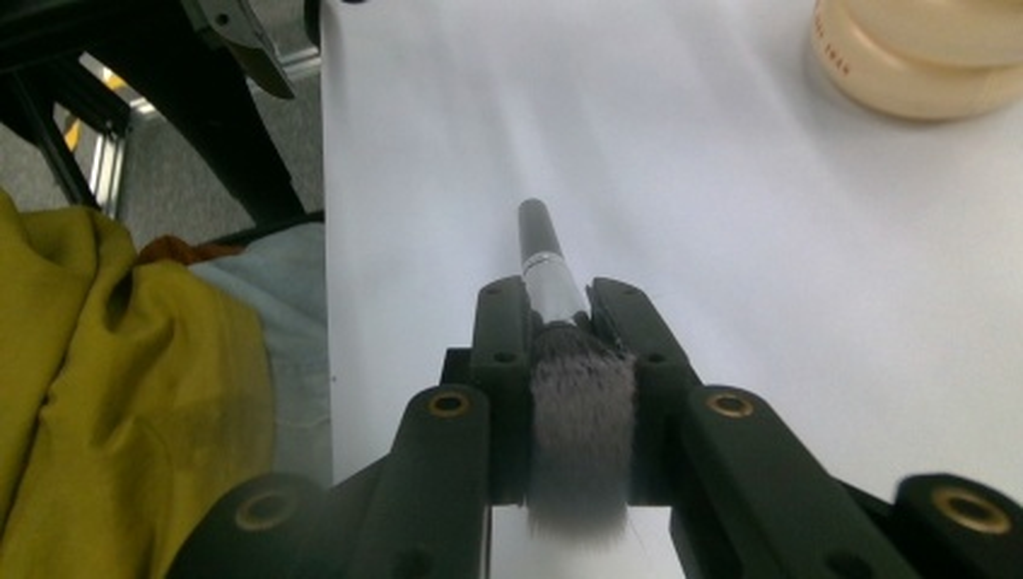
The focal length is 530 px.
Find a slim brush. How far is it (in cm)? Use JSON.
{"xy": [585, 379], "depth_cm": 7.6}
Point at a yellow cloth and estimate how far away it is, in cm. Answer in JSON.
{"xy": [136, 404], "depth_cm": 26.3}
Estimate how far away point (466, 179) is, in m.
0.28
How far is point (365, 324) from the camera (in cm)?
25.5
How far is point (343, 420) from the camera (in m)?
0.24
